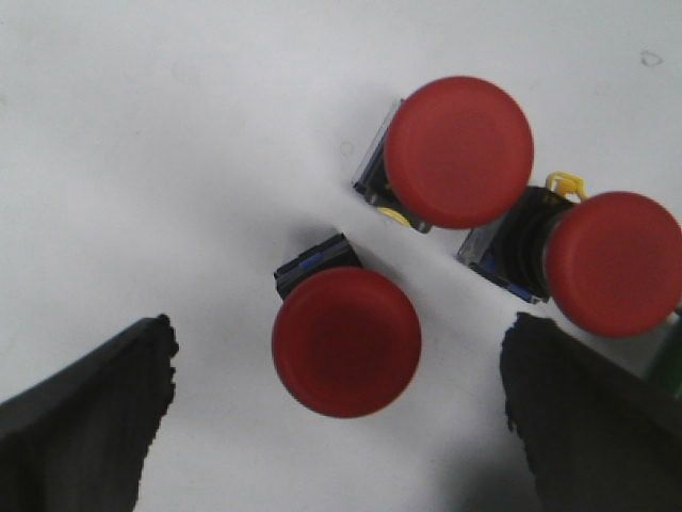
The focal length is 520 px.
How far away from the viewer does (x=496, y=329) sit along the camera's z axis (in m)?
0.21

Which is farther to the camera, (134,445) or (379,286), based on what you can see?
(379,286)

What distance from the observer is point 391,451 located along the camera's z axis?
21.3 cm

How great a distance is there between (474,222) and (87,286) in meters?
0.15

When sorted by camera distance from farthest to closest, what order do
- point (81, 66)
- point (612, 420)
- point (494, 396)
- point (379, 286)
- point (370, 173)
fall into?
1. point (494, 396)
2. point (81, 66)
3. point (370, 173)
4. point (379, 286)
5. point (612, 420)

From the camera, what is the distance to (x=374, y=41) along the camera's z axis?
201 millimetres

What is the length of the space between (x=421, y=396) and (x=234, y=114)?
0.13 metres

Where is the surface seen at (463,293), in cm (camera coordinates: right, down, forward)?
(4.9, 2.5, 21.1)

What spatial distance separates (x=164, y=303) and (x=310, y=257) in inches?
2.44

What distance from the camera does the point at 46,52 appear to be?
0.630 feet

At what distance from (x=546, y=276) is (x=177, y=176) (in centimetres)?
13.4

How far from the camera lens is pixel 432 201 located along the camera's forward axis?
0.13 metres

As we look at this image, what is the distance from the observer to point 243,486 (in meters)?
0.21

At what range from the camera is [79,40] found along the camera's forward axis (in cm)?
19.3

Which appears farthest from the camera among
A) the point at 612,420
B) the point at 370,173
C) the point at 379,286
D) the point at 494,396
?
the point at 494,396

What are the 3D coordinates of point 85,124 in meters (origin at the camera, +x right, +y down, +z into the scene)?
(-0.094, -0.040, 0.194)

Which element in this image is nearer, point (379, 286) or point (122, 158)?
point (379, 286)

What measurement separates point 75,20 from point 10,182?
0.210 ft

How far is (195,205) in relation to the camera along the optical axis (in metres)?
0.20

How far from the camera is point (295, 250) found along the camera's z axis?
204 millimetres

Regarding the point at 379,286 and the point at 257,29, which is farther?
the point at 257,29

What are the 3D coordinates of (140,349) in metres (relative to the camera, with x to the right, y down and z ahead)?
(-0.038, 0.022, 0.098)

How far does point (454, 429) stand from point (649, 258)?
0.11m
